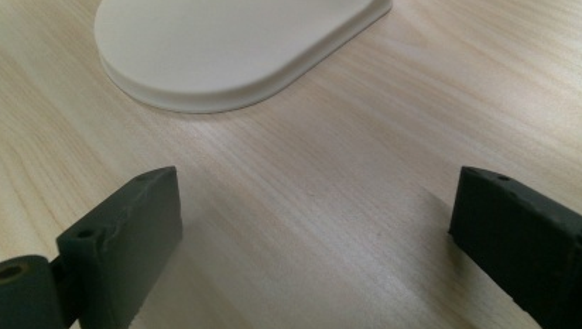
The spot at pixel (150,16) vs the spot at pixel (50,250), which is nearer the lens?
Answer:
The spot at pixel (50,250).
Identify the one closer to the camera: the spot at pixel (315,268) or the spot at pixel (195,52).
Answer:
The spot at pixel (315,268).
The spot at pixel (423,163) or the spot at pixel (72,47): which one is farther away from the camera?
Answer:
The spot at pixel (72,47).
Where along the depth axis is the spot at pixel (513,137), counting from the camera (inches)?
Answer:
4.6 inches.
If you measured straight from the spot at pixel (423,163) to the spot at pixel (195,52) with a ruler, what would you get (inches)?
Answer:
3.9 inches.
